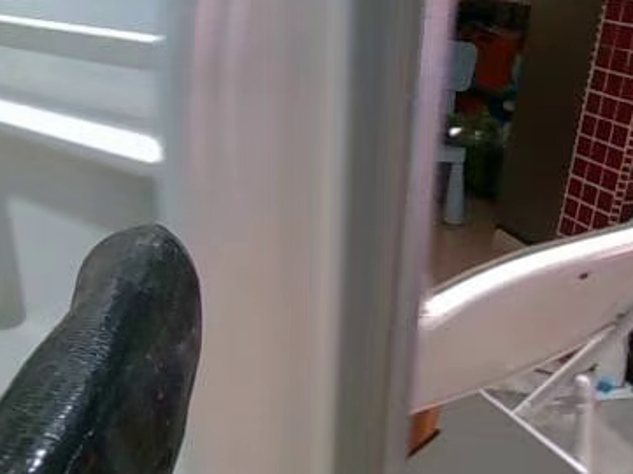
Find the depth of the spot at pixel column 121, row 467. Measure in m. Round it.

about 0.07 m

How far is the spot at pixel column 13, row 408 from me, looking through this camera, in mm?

about 63 mm

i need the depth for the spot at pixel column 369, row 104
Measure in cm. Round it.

about 33 cm

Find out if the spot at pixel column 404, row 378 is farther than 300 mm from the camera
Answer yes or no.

yes

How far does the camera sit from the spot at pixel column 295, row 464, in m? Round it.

about 0.39 m

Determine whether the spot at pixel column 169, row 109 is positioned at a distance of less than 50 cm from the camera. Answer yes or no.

yes

